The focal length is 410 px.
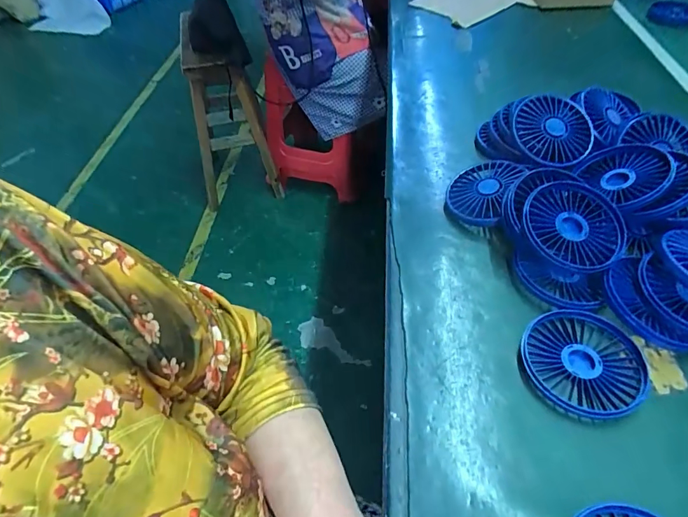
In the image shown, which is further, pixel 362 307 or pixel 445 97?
pixel 362 307

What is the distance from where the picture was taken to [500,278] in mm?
387

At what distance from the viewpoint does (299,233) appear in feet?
4.382

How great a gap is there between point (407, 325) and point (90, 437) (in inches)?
10.02

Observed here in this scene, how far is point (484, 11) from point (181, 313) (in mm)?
809

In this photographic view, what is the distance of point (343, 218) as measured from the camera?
1.324 m

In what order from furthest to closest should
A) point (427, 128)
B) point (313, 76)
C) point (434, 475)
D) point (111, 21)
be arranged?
1. point (111, 21)
2. point (313, 76)
3. point (427, 128)
4. point (434, 475)

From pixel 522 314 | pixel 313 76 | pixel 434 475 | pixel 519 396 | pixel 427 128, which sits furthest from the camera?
pixel 313 76

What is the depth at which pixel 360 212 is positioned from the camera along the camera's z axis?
131.9 cm

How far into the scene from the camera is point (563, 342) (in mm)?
339

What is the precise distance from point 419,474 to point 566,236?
23.8 centimetres

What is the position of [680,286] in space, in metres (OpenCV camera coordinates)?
(0.282, 0.024, 0.348)

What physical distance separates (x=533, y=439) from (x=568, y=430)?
0.028 metres

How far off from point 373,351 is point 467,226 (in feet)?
2.453

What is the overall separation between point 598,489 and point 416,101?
19.96 inches

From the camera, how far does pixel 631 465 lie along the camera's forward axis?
0.276 meters

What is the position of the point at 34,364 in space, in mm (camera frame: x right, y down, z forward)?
(-117, 40, 157)

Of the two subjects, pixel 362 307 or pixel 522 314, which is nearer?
pixel 522 314

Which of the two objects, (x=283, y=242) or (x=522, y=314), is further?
(x=283, y=242)

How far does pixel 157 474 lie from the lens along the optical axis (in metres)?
0.181

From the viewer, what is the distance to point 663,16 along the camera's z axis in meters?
0.776

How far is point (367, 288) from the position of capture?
1213mm

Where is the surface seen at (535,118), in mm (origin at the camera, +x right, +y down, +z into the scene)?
(209, -153, 452)
